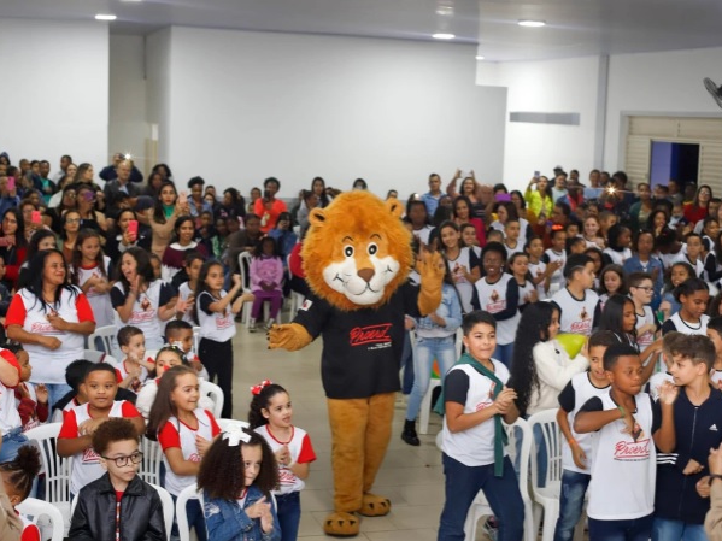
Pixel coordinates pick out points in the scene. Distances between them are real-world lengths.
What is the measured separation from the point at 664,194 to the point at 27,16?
8968mm

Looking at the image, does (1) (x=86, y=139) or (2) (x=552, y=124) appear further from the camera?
(2) (x=552, y=124)

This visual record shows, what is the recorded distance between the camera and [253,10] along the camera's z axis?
13196mm

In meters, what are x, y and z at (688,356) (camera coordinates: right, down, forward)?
(1.36, 0.35, 4.78)

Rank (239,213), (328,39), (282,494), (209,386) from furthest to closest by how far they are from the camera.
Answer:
(328,39) → (239,213) → (209,386) → (282,494)

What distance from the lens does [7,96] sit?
617 inches

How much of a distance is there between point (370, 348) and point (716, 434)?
88.3 inches

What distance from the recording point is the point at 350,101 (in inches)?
659

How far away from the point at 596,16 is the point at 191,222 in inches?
224

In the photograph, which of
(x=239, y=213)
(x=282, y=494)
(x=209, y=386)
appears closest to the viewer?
(x=282, y=494)

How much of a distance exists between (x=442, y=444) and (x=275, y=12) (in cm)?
883

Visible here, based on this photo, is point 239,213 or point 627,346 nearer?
point 627,346

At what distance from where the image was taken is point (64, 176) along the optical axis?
586 inches

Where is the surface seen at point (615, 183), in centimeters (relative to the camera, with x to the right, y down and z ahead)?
(384, -131, 1741)

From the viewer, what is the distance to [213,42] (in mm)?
16004

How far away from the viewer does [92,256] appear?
8.04m

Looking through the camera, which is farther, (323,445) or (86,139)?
(86,139)

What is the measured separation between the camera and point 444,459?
5.56m

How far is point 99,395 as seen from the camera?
538 centimetres

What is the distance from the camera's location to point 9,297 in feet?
25.1

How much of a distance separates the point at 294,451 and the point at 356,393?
1116mm

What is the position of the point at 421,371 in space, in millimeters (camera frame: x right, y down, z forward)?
(425, 714, 8120)

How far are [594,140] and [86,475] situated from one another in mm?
15320
